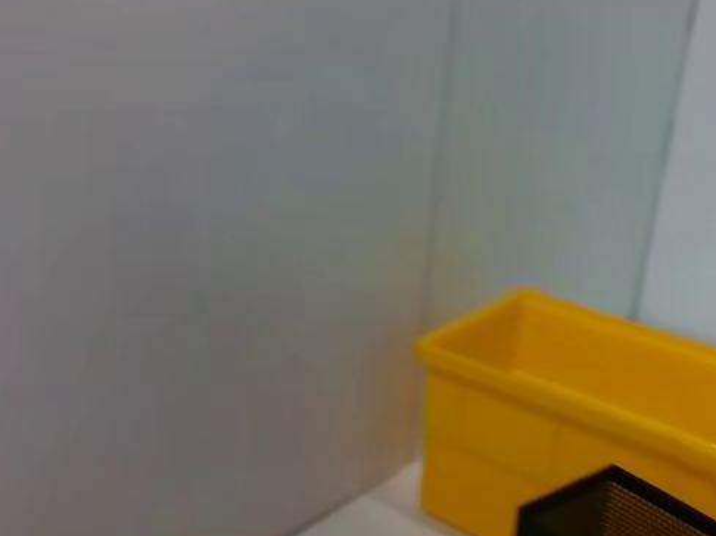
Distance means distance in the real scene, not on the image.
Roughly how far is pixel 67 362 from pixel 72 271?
0.04 meters

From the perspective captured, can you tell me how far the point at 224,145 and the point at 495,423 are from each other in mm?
222

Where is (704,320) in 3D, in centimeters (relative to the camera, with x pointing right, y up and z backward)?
(34.3, -5.2, -88.0)

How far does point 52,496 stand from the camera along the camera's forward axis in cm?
39.2

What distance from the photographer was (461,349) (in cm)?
55.5

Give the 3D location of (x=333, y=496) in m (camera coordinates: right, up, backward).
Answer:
(-0.015, -0.143, -0.561)

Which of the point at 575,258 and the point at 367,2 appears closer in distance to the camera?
the point at 367,2

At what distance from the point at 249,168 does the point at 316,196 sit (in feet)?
0.17

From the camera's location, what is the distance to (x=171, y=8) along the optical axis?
372 millimetres

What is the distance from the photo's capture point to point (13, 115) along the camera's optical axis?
33.2 centimetres

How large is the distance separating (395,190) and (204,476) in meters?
0.19

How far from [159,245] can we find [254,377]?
10.4 cm

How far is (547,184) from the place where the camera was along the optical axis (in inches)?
26.68

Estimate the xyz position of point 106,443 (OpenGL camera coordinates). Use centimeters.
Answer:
(-11.2, -7.9, -40.8)

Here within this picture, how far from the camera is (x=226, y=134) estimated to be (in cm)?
41.2

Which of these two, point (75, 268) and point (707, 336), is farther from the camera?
point (707, 336)

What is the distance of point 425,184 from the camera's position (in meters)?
0.55

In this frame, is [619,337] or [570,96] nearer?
[619,337]

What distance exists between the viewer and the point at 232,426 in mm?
469

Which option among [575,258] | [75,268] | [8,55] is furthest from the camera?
[575,258]

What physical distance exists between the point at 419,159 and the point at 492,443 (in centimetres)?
17.3

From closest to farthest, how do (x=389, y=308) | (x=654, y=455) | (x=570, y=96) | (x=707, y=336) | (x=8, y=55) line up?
(x=8, y=55) → (x=654, y=455) → (x=389, y=308) → (x=570, y=96) → (x=707, y=336)

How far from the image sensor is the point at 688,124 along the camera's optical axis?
0.85 m
